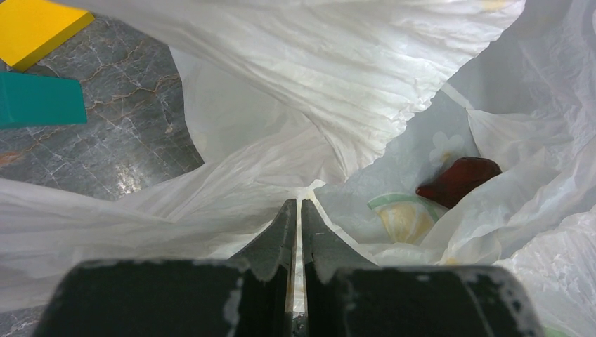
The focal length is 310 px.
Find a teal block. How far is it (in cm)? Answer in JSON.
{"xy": [42, 102], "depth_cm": 16.1}
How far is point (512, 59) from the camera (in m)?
0.290
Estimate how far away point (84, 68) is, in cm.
17.9
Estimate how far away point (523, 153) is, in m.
0.266
